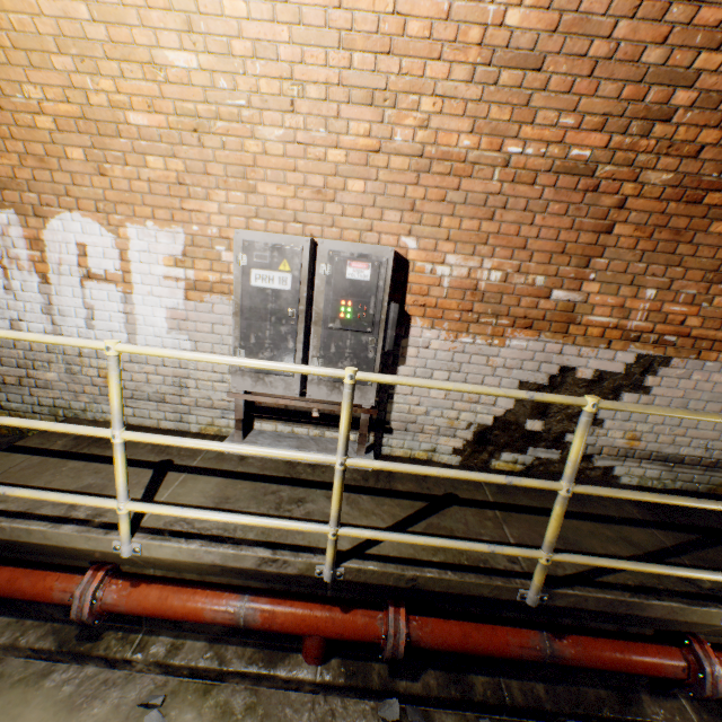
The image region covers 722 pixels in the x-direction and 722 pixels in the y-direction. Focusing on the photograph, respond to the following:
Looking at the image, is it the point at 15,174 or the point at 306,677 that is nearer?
the point at 306,677

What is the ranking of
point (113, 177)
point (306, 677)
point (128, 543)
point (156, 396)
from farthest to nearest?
point (156, 396) > point (113, 177) > point (306, 677) > point (128, 543)

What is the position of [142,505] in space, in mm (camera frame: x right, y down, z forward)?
(-1281, 851, 2119)

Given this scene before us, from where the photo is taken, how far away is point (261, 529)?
241cm

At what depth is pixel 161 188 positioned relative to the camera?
9.45 ft

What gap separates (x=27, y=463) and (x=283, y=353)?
2143 millimetres

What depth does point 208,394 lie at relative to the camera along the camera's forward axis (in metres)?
3.45

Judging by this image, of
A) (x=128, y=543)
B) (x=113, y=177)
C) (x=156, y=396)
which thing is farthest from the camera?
(x=156, y=396)

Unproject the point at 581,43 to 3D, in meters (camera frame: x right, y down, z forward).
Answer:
(1.29, -1.86, 2.12)

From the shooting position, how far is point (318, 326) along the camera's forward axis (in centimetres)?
292

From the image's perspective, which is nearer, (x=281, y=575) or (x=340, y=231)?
(x=281, y=575)

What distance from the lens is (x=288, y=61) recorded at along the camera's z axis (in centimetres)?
232

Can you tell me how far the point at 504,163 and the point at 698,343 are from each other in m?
2.34

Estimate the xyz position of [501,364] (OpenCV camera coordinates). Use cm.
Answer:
(127, 4, 326)

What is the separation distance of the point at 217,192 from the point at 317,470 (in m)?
2.44

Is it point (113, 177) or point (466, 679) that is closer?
point (466, 679)

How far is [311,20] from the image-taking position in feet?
7.07

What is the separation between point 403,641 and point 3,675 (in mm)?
2555

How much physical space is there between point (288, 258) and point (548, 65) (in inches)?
81.7

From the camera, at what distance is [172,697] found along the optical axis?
229 centimetres

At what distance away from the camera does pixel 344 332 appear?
2.91 m

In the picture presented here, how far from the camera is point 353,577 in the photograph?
2229 millimetres

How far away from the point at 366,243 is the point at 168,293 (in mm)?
1795
